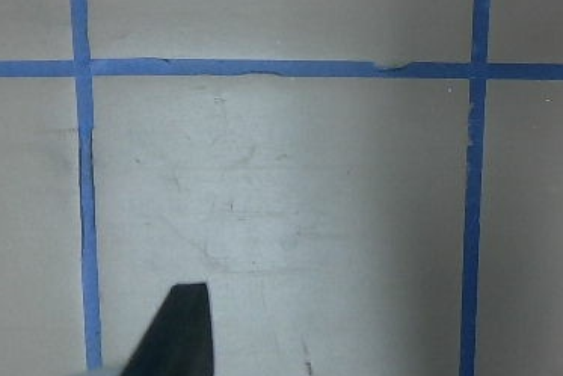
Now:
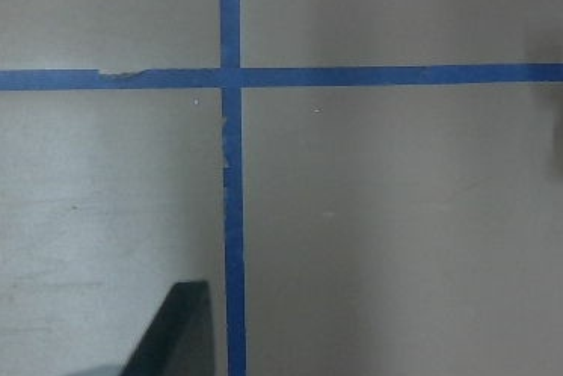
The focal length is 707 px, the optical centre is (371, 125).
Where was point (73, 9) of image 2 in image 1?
[358, 13]
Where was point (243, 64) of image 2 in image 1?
[489, 59]
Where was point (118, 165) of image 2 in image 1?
[384, 139]
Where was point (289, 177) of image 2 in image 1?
[521, 156]
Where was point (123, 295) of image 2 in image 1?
[381, 246]
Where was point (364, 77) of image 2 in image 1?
out of view
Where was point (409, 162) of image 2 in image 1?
out of view
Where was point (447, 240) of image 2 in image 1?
out of view
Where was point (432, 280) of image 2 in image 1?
out of view
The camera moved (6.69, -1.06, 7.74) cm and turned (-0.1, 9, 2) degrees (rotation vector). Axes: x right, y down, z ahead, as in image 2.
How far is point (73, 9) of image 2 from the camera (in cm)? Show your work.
In image 1: (358, 13)
Lens distortion: small
With the camera's turn undone = (358, 13) rotated by (0.1, -9, -2) degrees = (242, 12)
Shift in x = 242 - 73 = 169 px
Pixels from centre = 242 - 371 = -129 px
Depth = (focal length × move right - pixels from centre × move ahead) / shift = (707 × 6.69 - (-129) × 7.74) / 169 = (4729.83 - (-998.46)) / 169 = 5728.29 / 169 = 33.9 cm
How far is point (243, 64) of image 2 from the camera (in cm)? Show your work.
In image 1: (489, 59)
Lens distortion: small
With the camera's turn undone = (489, 59) rotated by (0.1, -9, -2) degrees = (375, 57)
Shift in x = 375 - 243 = 132 px
Pixels from centre = 375 - 371 = 4 px
Depth = (focal length × move right - pixels from centre × move ahead) / shift = (707 × 6.69 - 4 × 7.74) / 132 = (4729.83 - 30.96) / 132 = 4698.87 / 132 = 35.6 cm
